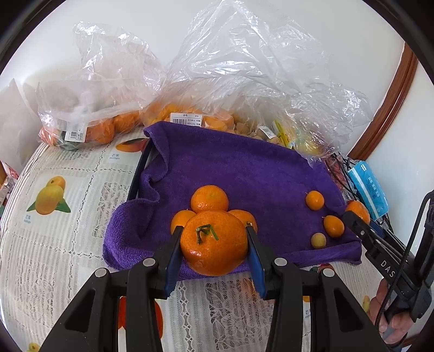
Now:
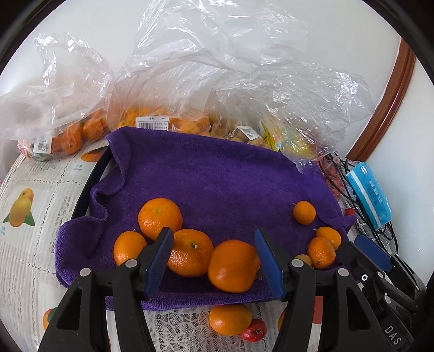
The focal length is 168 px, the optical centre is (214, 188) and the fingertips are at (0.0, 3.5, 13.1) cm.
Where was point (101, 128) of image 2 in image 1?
[133, 121]
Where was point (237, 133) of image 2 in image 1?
[258, 132]
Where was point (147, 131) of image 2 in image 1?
[183, 126]
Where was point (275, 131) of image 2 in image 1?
[290, 132]
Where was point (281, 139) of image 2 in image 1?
[295, 138]
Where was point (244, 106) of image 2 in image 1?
[263, 109]
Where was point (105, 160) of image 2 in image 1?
[148, 150]
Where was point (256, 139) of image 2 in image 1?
[274, 137]
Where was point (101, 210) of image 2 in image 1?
[154, 193]
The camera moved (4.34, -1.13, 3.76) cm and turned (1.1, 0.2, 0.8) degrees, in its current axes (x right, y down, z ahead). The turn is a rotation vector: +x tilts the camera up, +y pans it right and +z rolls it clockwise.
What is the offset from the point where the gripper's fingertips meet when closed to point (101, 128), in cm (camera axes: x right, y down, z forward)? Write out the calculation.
Match in image 1: (133, 121)
Lens distortion: too large to triangulate
Depth by eye ≈ 22.1 cm
Right of the camera ≈ -18.8 cm
Down from the camera ≈ -10.0 cm
From the fingertips = (right, down, depth) - fingertips = (-18.8, -10.0, 22.1) - (0.0, 3.5, 13.1) = (-18.8, -13.5, 9.0) cm
Between the fingers? no
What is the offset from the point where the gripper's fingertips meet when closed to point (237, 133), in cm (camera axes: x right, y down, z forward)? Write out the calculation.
Match in image 1: (258, 132)
Lens distortion: too large to triangulate
Depth by eye ≈ 26.1 cm
Right of the camera ≈ 3.7 cm
Down from the camera ≈ -8.9 cm
From the fingertips = (right, down, depth) - fingertips = (3.7, -8.9, 26.1) - (0.0, 3.5, 13.1) = (3.7, -12.4, 13.0) cm
Between the fingers? no
